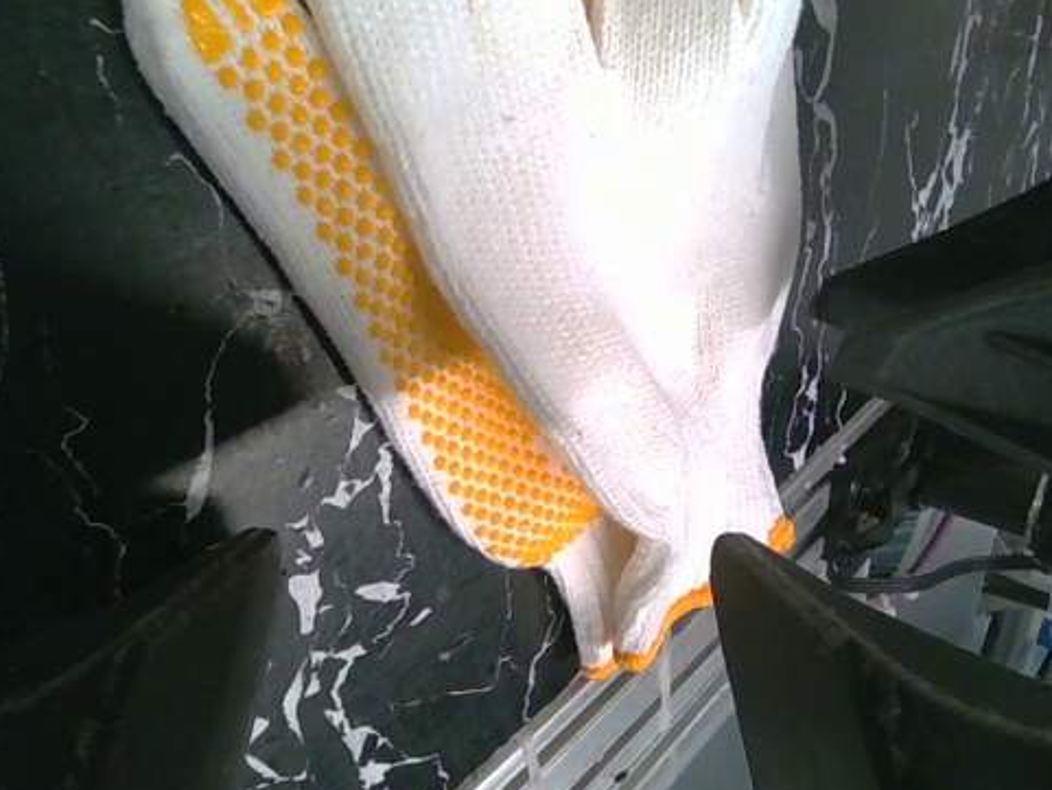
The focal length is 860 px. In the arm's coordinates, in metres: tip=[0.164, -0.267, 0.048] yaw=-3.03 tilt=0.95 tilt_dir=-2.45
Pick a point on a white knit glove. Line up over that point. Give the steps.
White knit glove: pixel (226, 51)
Going straight down, the gripper lands at: (355, 488)
Gap right in the picture ~ -0.023 m
Gap up in the picture ~ 0.079 m
Picture right, in the arm's axes = (cos(yaw), sin(yaw)) = (cos(-3.03), sin(-3.03)) = (-0.994, -0.111)
Picture up, in the arm's axes = (-sin(yaw), cos(yaw)) = (0.111, -0.994)
Move = gap right * picture right + gap up * picture up = -0.023 * (-0.994, -0.111) + 0.079 * (0.111, -0.994) = (0.032, -0.076) m
Target = tip + move = (0.164, -0.267) + (0.032, -0.076) = (0.196, -0.343) m
Distance to move = sqrt(0.032**2 + (-0.076)**2) = 0.082 m
Already lined up (within 0.02 m)? 0.082 >= 0.02, so no
